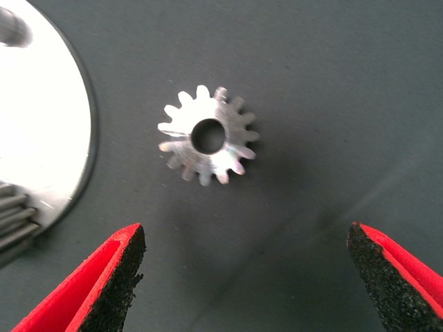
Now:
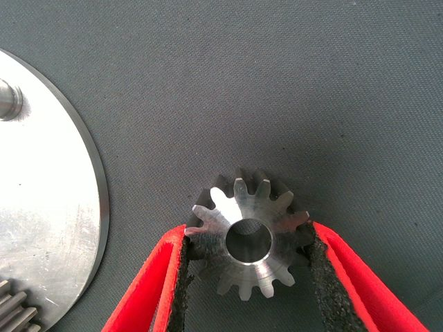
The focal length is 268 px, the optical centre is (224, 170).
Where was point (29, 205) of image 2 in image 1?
[29, 121]
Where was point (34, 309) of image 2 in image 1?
[32, 209]
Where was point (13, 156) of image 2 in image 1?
[16, 78]
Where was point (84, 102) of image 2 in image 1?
[78, 36]
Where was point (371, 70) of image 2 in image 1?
[309, 17]
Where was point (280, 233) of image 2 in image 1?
[234, 131]
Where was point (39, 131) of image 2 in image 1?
[39, 56]
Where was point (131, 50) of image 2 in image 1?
out of view
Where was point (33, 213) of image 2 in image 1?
[32, 128]
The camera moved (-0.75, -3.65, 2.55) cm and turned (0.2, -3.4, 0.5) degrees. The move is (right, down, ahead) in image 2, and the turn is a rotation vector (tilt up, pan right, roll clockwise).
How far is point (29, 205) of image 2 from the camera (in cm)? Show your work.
Same point in image 1: (29, 121)
Lens distortion: small
With the camera's turn undone = (29, 121) rotated by (-0.2, 3.4, -0.5) degrees = (52, 125)
Parallax in y = 125 − 205 = -80 px
Pixels from centre = 125 − 170 = -45 px
Depth = (focal length × move down − pixels from centre × move ahead) ÷ parallax = (268 × (-3.65) − (-45) × 2.55) ÷ (-80) = (-978.2 − (-114.75)) ÷ (-80) = -863.45 ÷ (-80) = 10.8 cm
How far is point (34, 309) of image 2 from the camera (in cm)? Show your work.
Same point in image 1: (32, 209)
Lens distortion: small
With the camera's turn undone = (32, 209) rotated by (-0.2, 3.4, -0.5) degrees = (55, 210)
Parallax in y = 210 − 309 = -99 px
Pixels from centre = 210 − 170 = 40 px
Depth = (focal length × move down − pixels from centre × move ahead) ÷ parallax = (268 × (-3.65) − 40 × 2.55) ÷ (-99) = (-978.2 − 102) ÷ (-99) = -1080.2 ÷ (-99) = 10.9 cm
